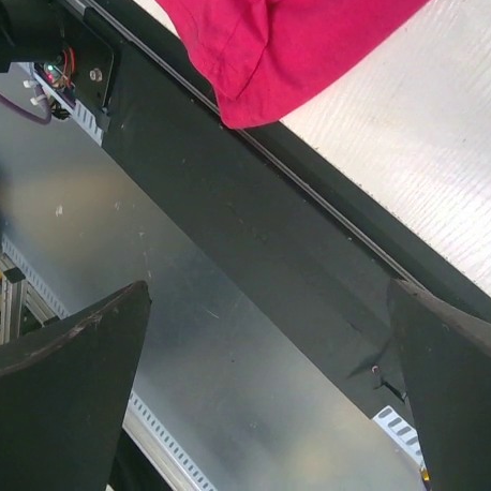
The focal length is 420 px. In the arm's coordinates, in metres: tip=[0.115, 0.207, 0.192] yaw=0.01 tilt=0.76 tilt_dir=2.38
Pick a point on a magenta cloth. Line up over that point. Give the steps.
Magenta cloth: at (271, 40)
Where the gripper would land: (419, 181)
Error right in the picture ≈ -0.115 m
Error up in the picture ≈ 0.094 m
Picture right, in the arm's axes = (cos(yaw), sin(yaw)) = (cos(0.01), sin(0.01)) = (1.000, 0.010)
Picture up, in the arm's axes = (-sin(yaw), cos(yaw)) = (-0.010, 1.000)
Move = error right * picture right + error up * picture up = -0.115 * (1.000, 0.010) + 0.094 * (-0.010, 1.000) = (-0.116, 0.093) m
New position = tip + move = (0.115, 0.207) + (-0.116, 0.093) = (-0.001, 0.300) m
Distance to move = sqrt((-0.116)^2 + 0.093^2) = 0.149 m
Lined up to begin with (within 0.02 m)? 0.149 >= 0.02, so no
